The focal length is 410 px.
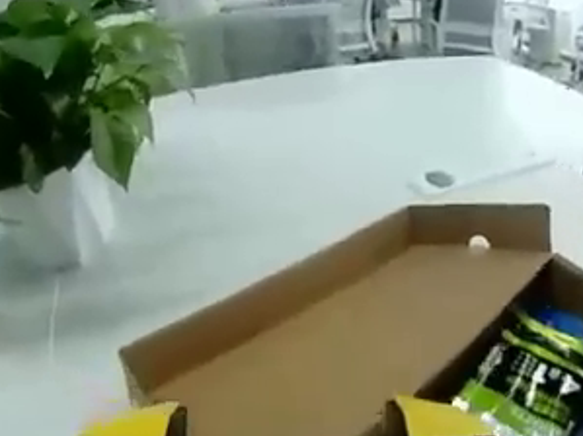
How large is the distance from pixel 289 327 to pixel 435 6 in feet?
10.468

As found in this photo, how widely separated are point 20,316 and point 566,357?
0.496 metres

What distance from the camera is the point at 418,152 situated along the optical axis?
60.1 cm

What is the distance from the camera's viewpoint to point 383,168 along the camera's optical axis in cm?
56.7

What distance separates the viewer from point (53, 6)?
0.248 m

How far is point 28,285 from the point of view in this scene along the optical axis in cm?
40.3

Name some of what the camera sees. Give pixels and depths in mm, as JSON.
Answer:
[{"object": "potted green plant", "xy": [24, 108], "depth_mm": 297}, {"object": "white table", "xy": [277, 166], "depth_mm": 589}, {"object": "brown cardboard shoe box", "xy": [346, 341], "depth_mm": 272}, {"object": "green-and-black soft packet", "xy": [560, 380], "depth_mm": 210}]

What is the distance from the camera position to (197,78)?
3.446 ft

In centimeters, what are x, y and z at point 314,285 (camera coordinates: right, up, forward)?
(2.0, -5.7, 34.7)

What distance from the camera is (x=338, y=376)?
0.235 m

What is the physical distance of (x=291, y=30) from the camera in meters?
1.033

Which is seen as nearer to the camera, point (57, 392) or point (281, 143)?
point (57, 392)

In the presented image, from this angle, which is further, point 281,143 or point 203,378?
point 281,143

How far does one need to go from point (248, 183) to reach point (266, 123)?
0.686 feet

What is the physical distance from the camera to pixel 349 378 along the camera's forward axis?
0.230 meters

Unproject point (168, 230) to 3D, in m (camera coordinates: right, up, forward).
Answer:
(-0.145, -0.015, 0.475)

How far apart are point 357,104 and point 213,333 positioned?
0.604 meters

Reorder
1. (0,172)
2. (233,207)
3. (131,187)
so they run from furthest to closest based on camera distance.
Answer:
(131,187) > (233,207) > (0,172)
